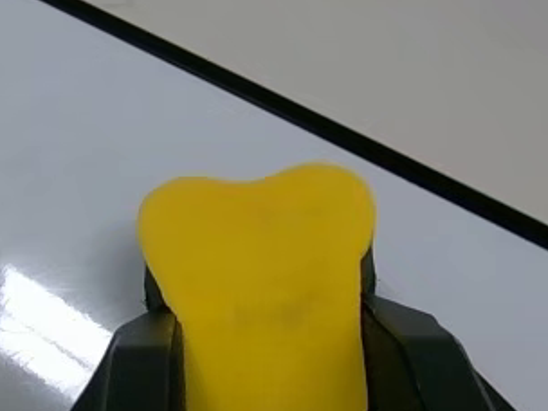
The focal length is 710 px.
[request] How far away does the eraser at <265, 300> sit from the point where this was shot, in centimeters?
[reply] approx. 9.5 cm
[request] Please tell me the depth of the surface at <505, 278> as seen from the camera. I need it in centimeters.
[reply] approx. 11.8 cm
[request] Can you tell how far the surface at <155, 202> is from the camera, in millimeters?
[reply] approx. 106 mm
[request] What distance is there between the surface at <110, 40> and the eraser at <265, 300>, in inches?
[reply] approx. 2.7 in
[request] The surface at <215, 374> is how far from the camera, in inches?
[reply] approx. 3.5 in
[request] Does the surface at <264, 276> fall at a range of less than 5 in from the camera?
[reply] yep
